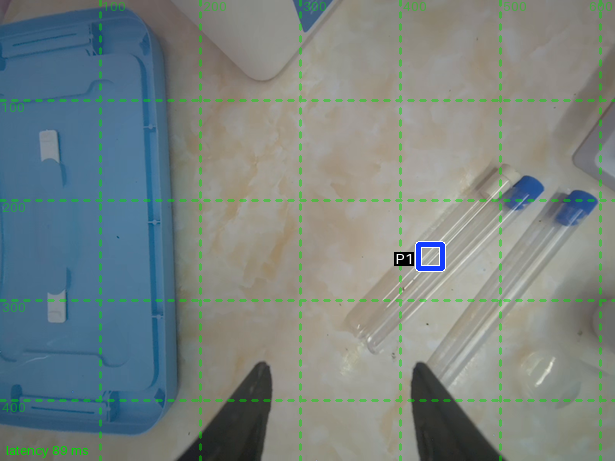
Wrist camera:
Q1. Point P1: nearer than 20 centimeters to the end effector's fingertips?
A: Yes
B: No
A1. A

